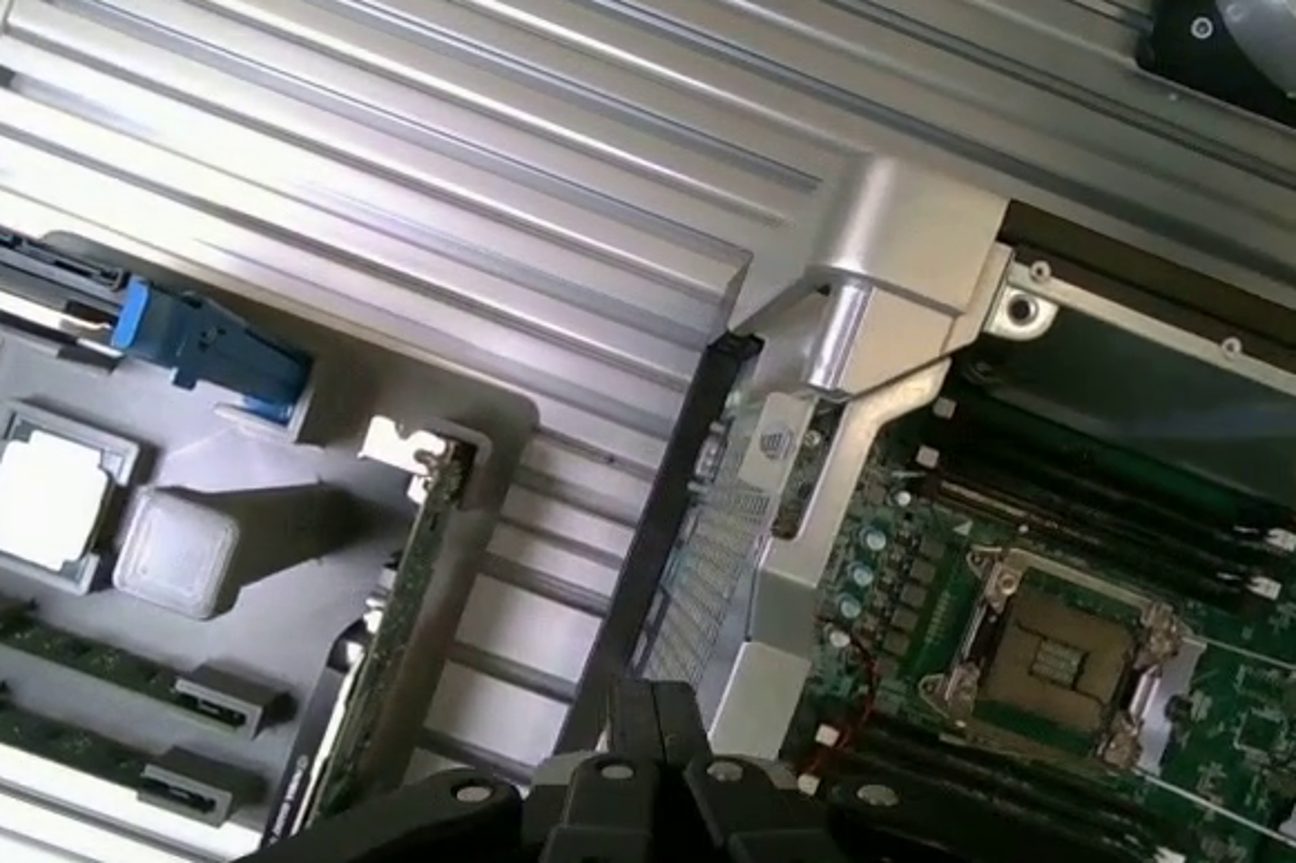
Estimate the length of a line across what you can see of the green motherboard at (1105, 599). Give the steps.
True size ~ 14.4 cm
Edges: (1044, 795), (1150, 461)
Size in the image = sqrt((1150 - 1044)**2 + (795 - 461)**2) = 350 px
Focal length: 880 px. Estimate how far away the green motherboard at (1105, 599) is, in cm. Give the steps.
Distance from the camera = focal length * true size / size in the image = 880 * 14.4 / 350 = 36.2 cm
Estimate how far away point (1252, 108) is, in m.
0.378
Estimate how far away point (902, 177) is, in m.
0.204
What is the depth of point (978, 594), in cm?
35.6
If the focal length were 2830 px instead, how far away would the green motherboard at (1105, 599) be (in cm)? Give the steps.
Distance from the camera = focal length * true size / size in the image = 2830 * 14.4 / 350 = 116.4 cm
